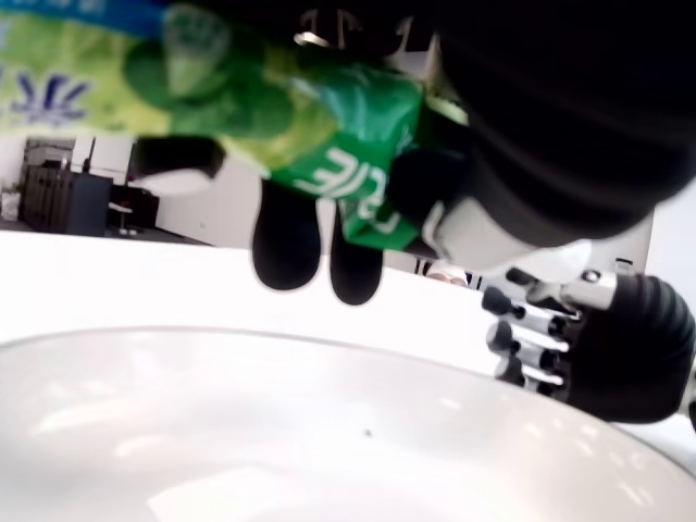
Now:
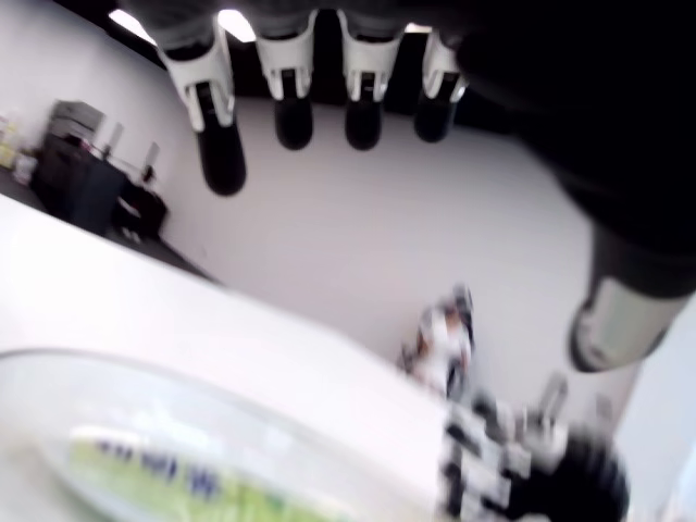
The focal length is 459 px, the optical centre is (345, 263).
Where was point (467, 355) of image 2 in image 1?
hidden
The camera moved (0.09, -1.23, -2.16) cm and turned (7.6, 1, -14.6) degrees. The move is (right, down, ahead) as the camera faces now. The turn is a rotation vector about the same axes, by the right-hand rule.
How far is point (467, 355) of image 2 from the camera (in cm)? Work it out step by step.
Same point in image 1: hidden, so can't triangulate
Estimated depth ≈ 393.3 cm
